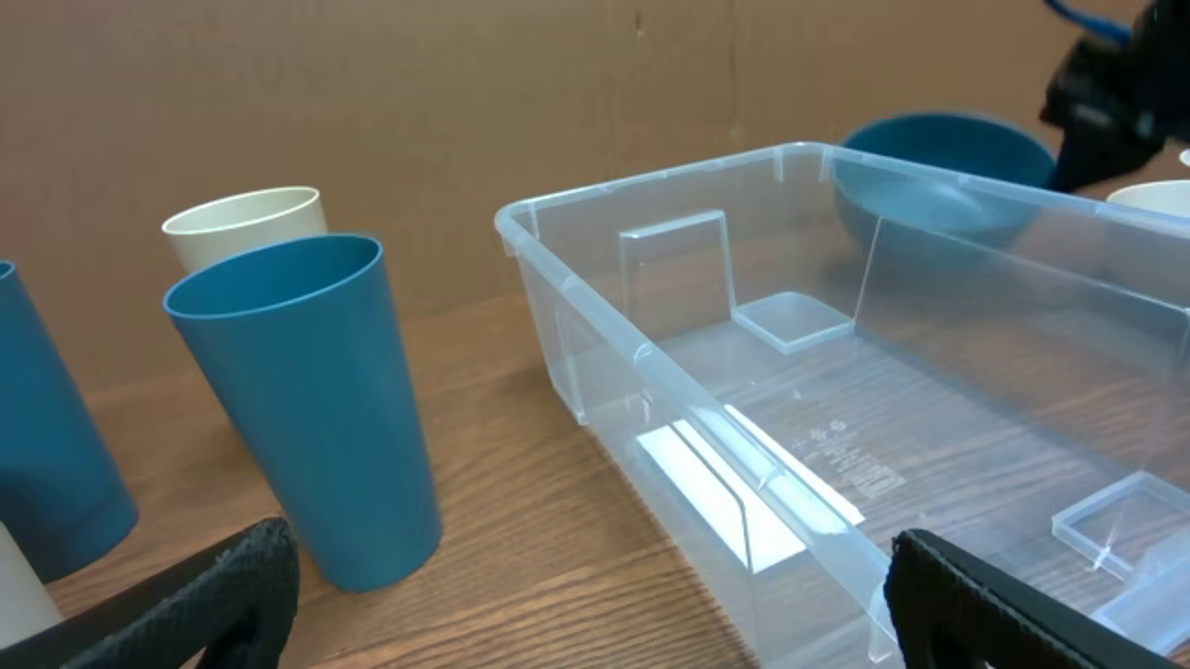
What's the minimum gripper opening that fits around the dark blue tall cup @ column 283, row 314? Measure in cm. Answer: 7.6 centimetres.
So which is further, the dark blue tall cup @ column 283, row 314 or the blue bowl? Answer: The blue bowl.
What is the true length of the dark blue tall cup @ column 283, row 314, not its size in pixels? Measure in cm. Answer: 17.8 centimetres.
